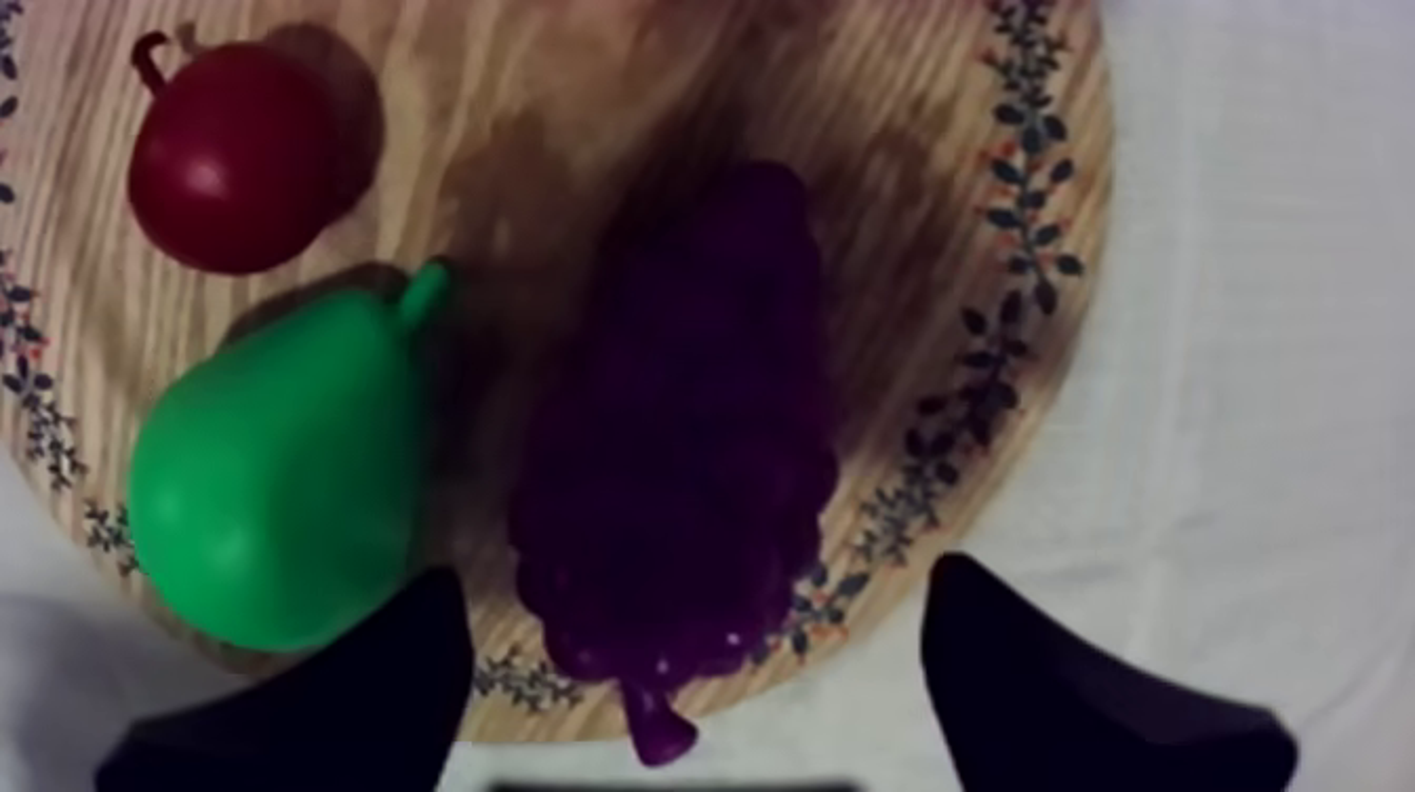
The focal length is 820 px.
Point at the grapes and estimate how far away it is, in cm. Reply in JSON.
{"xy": [674, 453], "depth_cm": 14.8}
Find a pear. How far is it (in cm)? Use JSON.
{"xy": [283, 496], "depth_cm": 13.2}
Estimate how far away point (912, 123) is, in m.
0.172
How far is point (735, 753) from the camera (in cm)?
23.1
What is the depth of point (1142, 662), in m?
0.242
